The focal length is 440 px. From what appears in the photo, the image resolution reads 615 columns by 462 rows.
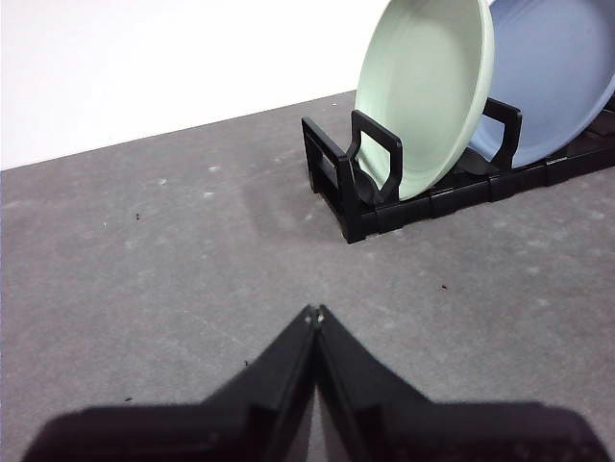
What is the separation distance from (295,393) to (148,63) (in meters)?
0.669

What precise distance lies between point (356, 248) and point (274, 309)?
90 millimetres

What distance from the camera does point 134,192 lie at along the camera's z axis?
1.696 ft

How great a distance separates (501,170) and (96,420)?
1.308 feet

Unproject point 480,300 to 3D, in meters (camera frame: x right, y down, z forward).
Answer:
(0.110, 0.046, 0.291)

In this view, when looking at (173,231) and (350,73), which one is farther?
(350,73)

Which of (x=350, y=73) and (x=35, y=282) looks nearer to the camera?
(x=35, y=282)

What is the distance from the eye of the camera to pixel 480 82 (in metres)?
0.305

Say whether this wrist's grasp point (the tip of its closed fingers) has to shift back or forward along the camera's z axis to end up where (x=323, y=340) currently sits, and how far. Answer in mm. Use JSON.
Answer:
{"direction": "back", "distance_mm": 28}

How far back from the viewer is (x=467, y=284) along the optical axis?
1.006 feet

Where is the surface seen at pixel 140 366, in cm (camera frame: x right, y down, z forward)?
(-11.3, 8.7, 28.4)

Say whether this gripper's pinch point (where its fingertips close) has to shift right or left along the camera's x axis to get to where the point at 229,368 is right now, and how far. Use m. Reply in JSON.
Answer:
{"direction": "left", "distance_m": 0.054}

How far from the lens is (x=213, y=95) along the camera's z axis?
0.698m

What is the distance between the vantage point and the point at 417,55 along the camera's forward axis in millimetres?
412

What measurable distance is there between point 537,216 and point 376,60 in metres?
0.221

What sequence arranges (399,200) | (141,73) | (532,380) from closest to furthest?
(532,380), (399,200), (141,73)

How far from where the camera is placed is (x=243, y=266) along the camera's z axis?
0.363 metres

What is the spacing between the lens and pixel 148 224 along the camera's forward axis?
0.444 meters

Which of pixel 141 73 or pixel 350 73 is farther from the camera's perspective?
pixel 350 73

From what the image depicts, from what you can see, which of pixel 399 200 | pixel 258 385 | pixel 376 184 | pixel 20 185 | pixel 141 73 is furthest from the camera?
pixel 141 73

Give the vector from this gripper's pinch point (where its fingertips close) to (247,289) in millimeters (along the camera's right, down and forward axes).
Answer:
(-52, 17, 203)

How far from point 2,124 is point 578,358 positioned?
73.6 cm

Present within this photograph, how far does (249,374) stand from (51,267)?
0.384 m

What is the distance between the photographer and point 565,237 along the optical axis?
13.24 inches

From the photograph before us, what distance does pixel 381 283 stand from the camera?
320mm

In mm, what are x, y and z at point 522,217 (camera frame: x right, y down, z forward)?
(174, -12, 368)

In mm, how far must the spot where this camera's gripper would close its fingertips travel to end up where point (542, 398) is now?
162
